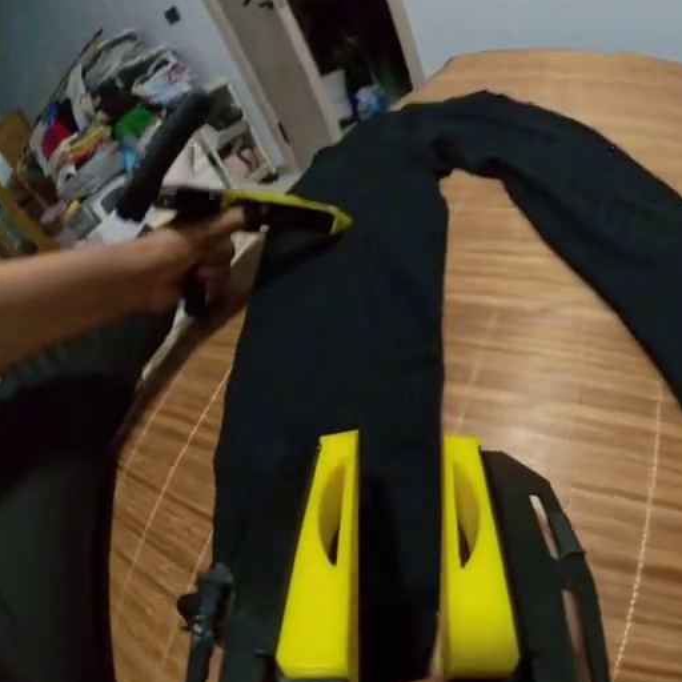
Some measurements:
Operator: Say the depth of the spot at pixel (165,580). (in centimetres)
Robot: 26.5
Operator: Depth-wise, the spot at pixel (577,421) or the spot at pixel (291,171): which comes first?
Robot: spot at pixel (577,421)
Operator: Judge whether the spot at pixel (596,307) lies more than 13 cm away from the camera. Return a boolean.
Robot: true
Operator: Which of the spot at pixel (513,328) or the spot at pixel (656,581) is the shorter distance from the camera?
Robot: spot at pixel (656,581)
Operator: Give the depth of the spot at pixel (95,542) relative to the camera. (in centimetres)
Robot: 32.5
